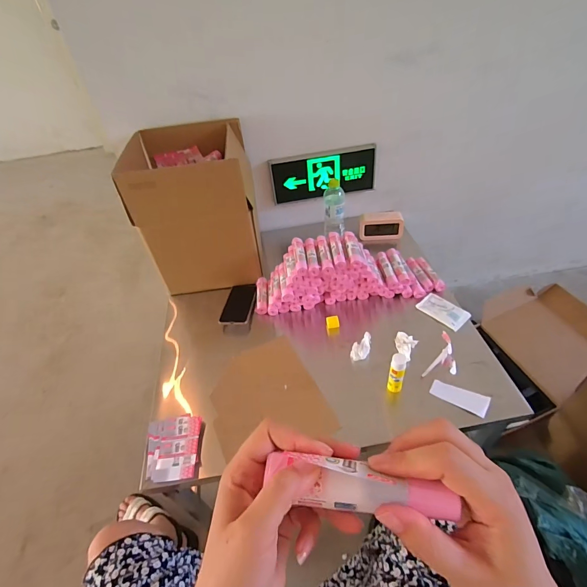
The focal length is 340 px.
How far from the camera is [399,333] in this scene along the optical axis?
859 millimetres

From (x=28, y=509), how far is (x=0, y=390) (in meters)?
0.647

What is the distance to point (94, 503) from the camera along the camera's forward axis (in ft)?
3.808

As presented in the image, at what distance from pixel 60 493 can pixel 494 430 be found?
4.446 feet

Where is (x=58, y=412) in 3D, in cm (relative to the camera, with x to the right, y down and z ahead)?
(-95.1, 48.2, 139.6)

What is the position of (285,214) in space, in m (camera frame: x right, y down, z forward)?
(-0.030, -0.283, 1.229)

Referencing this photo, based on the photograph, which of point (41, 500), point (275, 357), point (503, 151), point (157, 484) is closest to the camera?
point (157, 484)

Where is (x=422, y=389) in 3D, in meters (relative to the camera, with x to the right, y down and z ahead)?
(0.291, 0.218, 0.780)

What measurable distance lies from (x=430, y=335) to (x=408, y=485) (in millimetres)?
712

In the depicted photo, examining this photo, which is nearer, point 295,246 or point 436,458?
point 436,458

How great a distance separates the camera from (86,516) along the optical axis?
1.135 meters

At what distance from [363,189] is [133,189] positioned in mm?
755

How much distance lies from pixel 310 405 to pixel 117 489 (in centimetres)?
88.1

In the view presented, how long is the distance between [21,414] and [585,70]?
292.3 cm

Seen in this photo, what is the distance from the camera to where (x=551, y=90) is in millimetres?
1706

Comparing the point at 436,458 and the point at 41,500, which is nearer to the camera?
the point at 436,458

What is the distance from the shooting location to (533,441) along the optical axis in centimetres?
119.5

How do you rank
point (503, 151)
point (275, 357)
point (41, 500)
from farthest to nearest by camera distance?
1. point (503, 151)
2. point (41, 500)
3. point (275, 357)

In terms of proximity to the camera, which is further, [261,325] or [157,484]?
[261,325]

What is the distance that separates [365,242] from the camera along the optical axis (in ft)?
3.932

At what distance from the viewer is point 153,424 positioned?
2.472 ft

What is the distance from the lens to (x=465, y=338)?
0.874 m

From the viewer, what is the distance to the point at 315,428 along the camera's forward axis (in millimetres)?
762
